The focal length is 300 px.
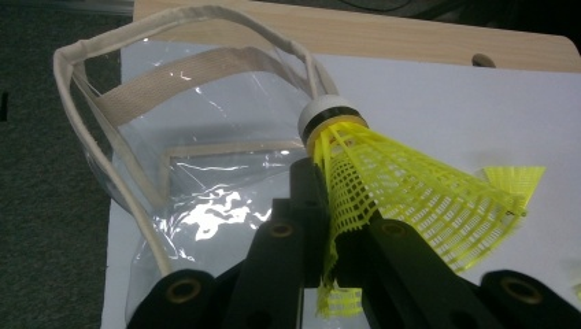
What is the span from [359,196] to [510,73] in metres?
0.548

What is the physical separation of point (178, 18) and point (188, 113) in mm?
135

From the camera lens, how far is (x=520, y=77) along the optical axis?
0.484 meters

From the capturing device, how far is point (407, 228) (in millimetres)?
73

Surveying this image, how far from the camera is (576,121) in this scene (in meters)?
0.484

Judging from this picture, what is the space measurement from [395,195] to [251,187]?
0.241 meters

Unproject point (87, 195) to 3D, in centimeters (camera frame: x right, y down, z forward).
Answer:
(-63.3, 9.8, 92.1)

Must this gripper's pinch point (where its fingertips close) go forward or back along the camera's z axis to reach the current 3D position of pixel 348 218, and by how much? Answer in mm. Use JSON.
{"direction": "back", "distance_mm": 32}

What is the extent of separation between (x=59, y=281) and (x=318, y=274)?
104.9cm

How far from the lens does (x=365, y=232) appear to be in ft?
0.246

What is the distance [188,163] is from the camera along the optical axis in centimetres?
30.9

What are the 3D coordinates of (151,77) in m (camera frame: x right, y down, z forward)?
(-0.102, -0.064, 0.219)

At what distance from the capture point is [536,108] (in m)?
0.471

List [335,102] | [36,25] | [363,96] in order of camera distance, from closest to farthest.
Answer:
1. [335,102]
2. [363,96]
3. [36,25]

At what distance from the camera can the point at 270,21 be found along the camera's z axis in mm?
418

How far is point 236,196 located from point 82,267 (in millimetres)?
819

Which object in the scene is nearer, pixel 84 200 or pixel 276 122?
pixel 276 122

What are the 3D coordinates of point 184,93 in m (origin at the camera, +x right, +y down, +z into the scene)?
(-0.118, -0.079, 0.332)

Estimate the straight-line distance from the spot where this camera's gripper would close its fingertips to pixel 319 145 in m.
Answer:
0.017

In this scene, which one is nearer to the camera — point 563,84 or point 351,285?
point 351,285

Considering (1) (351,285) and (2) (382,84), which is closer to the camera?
(1) (351,285)

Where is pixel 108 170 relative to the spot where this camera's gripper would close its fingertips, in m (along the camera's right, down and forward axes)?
(-0.092, -0.004, 0.020)

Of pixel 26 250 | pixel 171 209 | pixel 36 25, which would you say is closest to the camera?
pixel 171 209

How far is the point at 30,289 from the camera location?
2.689 ft

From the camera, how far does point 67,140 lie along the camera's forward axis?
960 mm

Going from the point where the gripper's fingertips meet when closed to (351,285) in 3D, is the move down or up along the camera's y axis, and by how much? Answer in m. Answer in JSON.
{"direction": "down", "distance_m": 0.026}

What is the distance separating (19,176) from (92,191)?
0.697 feet
